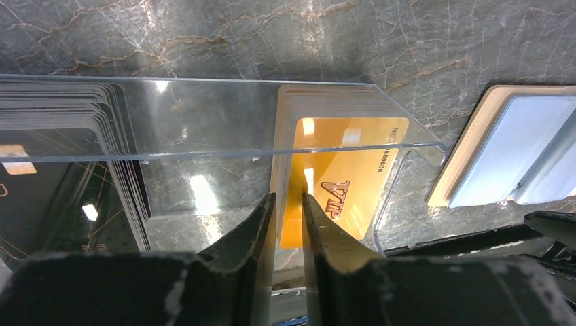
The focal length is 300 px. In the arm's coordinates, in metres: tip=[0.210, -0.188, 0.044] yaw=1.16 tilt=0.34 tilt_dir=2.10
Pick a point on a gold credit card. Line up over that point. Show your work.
Gold credit card: pixel (342, 176)
Spot straight below the gripper: (288, 200)
Error right in the picture ≈ 0.027 m
Error up in the picture ≈ 0.011 m
Picture right, in the arm's axes = (cos(yaw), sin(yaw)) = (cos(1.16), sin(1.16)) = (0.399, 0.917)
Picture up, in the arm's axes = (-sin(yaw), cos(yaw)) = (-0.917, 0.399)
Move = error right · picture right + error up · picture up = 0.027 · (0.399, 0.917) + 0.011 · (-0.917, 0.399) = (0.001, 0.029) m
New position = tip + move = (0.210, -0.188) + (0.001, 0.029) = (0.211, -0.159) m
Length of the move = √(0.001² + 0.029²) = 0.029 m
Lined up to begin with (within 0.02 m)? 0.029 ≥ 0.02, so no
